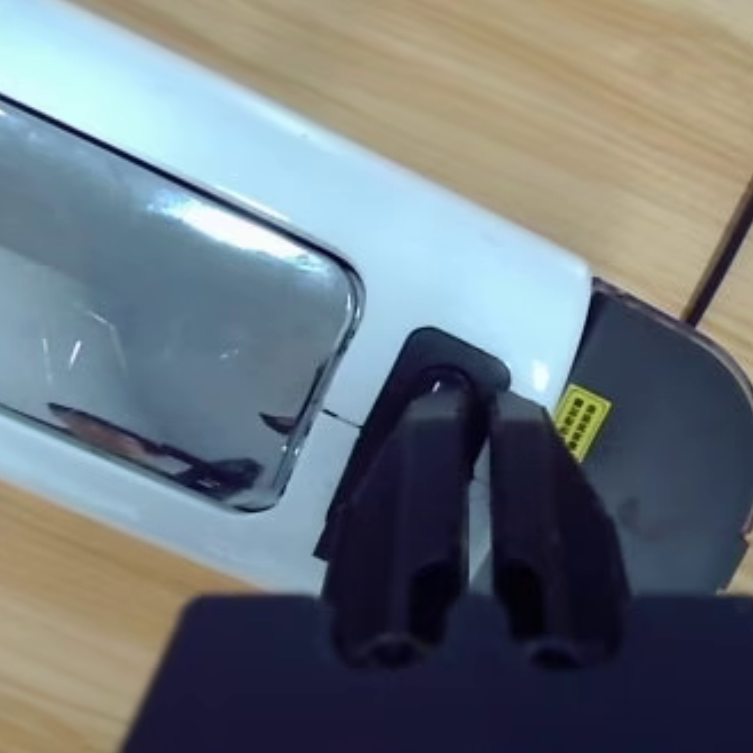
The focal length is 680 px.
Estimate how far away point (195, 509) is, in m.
0.123
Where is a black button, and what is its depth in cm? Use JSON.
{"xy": [424, 369], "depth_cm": 11.8}
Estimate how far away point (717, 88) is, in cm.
32.6
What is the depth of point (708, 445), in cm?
17.9
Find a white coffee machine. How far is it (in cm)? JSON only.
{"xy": [67, 252], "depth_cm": 11.8}
